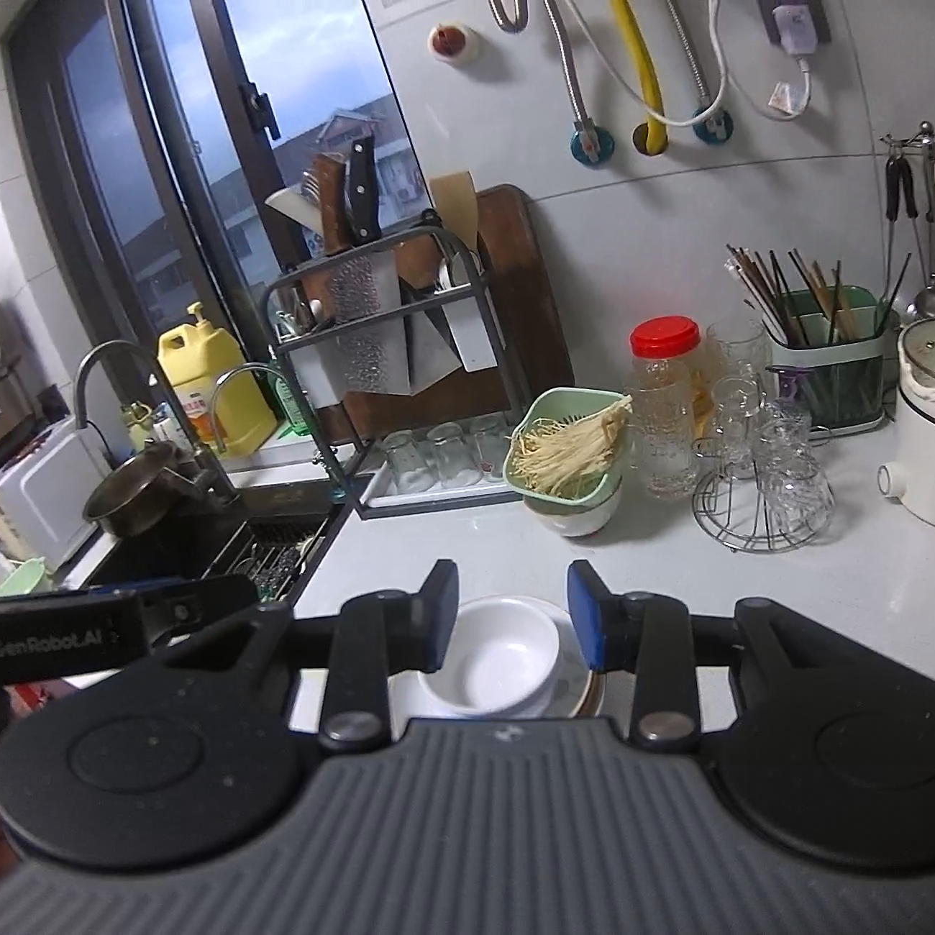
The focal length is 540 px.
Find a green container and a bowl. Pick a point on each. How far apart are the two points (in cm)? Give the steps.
Green container: pixel (840, 377), depth ~ 57.4 cm
Bowl: pixel (568, 521), depth ~ 56.2 cm
Offset in the image plane ~ 38.7 cm
Depth offset = 57.4 - 56.2 = 1.2 cm
Straight-line distance = sqrt(offset in the image plane**2 + depth offset**2) = sqrt(38.7**2 + 1.2**2) = 38.7 cm
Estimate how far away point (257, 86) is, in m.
0.716
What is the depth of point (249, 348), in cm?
103.7
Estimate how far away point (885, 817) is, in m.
0.034
